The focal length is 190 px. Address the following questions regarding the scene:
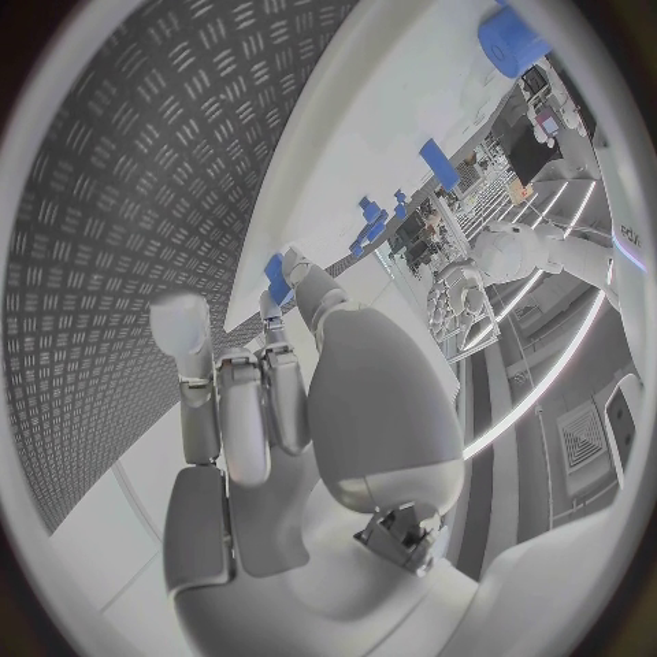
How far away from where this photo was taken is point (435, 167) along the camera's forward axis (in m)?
0.103

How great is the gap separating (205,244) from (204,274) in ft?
0.061

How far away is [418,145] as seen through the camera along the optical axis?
9.4 cm

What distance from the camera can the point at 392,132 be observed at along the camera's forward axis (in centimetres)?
6.5

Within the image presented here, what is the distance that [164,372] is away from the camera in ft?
0.380

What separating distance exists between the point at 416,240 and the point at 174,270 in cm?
193.0

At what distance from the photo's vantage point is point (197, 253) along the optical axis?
69 millimetres

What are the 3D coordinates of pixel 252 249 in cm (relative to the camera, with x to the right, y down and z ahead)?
(-3.7, -3.4, 9.1)

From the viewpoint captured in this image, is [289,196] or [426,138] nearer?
[289,196]

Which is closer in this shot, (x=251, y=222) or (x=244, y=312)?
(x=251, y=222)

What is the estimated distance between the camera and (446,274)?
0.386m

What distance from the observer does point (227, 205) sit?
0.208 feet

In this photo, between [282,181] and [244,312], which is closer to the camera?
[282,181]

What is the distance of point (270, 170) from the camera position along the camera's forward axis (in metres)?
0.063

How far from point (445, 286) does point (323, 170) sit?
44.9 cm

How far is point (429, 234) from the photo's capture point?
1.492 m

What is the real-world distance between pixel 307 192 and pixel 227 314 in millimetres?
105

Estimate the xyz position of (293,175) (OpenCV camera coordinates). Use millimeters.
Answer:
(-11, -46, 61)

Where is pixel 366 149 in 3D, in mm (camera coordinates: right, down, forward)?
(20, -64, 67)

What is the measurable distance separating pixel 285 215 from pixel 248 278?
5.3cm

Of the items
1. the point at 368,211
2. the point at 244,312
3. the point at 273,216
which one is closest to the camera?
the point at 273,216

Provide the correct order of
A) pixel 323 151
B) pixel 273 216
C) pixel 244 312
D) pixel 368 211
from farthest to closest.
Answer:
pixel 244 312, pixel 368 211, pixel 273 216, pixel 323 151
